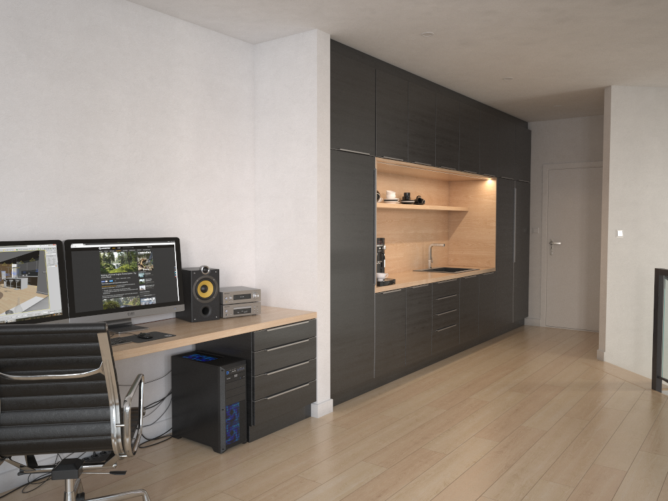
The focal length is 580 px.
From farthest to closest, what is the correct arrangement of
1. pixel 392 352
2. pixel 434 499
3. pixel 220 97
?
pixel 392 352 > pixel 220 97 > pixel 434 499

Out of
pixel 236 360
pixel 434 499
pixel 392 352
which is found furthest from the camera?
pixel 392 352

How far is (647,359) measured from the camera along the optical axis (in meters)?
5.79

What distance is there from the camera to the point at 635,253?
572 cm

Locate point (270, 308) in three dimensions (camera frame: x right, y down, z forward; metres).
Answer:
(-0.47, 0.42, 4.23)

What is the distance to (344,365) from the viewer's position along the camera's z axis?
14.2ft

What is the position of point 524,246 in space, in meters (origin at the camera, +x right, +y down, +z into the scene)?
(2.49, -0.05, 7.56)

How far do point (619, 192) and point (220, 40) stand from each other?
404 centimetres

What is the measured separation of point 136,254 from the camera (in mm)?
3398

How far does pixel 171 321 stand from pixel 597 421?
2958 millimetres

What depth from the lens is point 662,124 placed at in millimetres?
5694

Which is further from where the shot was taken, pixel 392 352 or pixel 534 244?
pixel 534 244

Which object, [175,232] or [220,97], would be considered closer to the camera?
[175,232]

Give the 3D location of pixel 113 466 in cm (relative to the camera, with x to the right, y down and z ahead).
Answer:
(-96, 94, 251)

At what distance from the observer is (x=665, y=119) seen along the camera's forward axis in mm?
5695

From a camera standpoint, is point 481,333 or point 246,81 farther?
point 481,333

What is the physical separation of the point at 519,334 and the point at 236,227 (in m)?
4.34

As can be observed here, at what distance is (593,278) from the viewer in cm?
725

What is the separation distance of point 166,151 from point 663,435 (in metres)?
3.69

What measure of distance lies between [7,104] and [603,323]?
5.37 metres

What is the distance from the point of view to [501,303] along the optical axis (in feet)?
22.7

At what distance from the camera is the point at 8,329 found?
2151 mm

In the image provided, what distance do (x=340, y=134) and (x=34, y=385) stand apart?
267 centimetres
